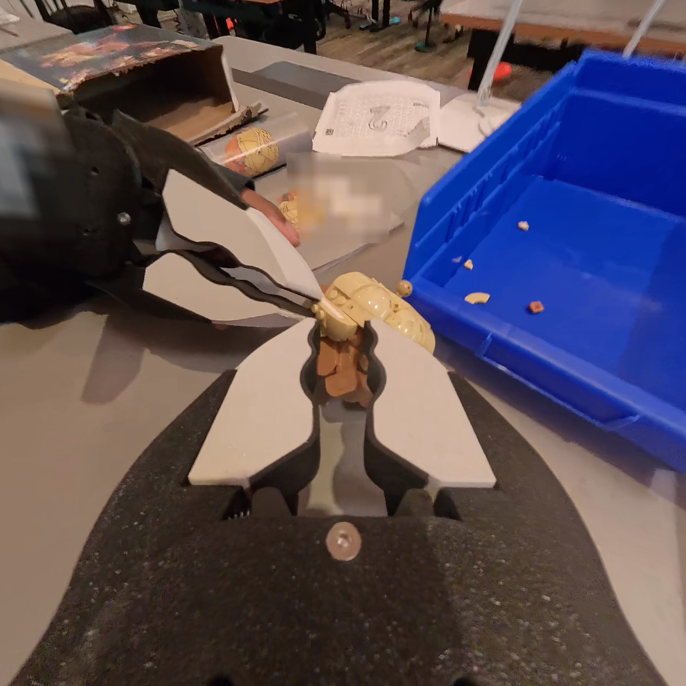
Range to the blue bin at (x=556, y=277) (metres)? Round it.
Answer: It's roughly 0.25 m from the lens.
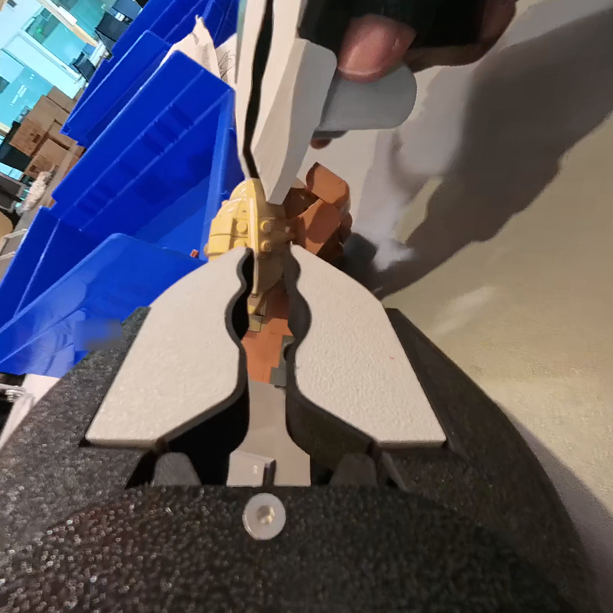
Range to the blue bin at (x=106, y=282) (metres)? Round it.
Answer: It's roughly 0.19 m from the lens.
